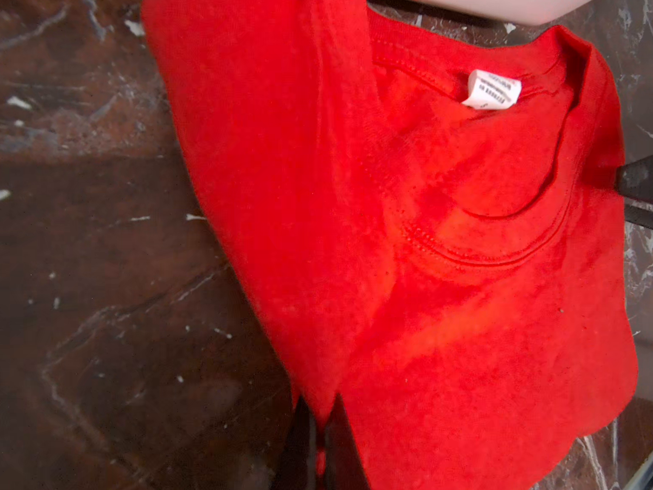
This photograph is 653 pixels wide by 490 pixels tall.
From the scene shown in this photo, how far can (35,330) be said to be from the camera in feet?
0.27

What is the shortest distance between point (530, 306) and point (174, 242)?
0.17 metres

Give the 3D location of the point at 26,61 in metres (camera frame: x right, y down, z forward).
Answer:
(-0.091, -0.052, 0.085)

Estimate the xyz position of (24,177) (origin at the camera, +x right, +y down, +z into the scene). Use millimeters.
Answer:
(-89, -19, 82)

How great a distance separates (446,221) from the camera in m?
0.12

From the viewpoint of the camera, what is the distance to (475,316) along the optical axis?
5.24 inches

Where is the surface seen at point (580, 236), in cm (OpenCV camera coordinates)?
(15.5, -0.5, 17.8)

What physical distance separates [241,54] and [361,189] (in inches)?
2.40

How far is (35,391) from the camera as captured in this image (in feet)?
0.26

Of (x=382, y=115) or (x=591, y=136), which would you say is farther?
(x=591, y=136)

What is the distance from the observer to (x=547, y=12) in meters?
0.15

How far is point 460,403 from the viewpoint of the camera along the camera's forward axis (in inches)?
5.03

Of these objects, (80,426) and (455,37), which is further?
(455,37)

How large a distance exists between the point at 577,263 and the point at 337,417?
179mm

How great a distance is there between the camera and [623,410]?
0.648 ft

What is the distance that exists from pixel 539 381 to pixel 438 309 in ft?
0.28

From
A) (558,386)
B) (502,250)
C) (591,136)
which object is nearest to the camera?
(502,250)

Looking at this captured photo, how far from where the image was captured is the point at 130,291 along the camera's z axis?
0.09 m

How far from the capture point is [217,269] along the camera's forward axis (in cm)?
10.3

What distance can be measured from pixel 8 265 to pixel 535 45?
26.8 centimetres

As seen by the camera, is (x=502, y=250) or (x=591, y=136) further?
(x=591, y=136)

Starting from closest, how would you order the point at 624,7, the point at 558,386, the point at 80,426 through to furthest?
1. the point at 80,426
2. the point at 558,386
3. the point at 624,7

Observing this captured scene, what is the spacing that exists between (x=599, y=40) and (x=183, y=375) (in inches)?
14.97
